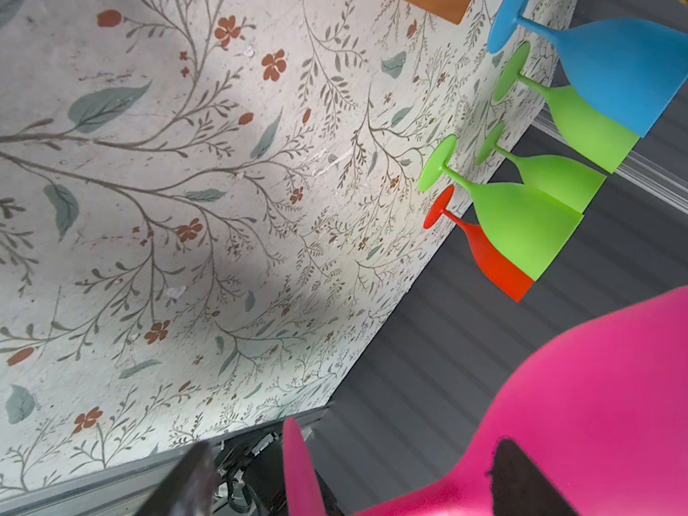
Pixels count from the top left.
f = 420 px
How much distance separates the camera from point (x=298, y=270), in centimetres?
About 38 centimetres.
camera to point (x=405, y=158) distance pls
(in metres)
About 0.42 metres.
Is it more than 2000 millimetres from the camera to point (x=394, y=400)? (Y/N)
N.
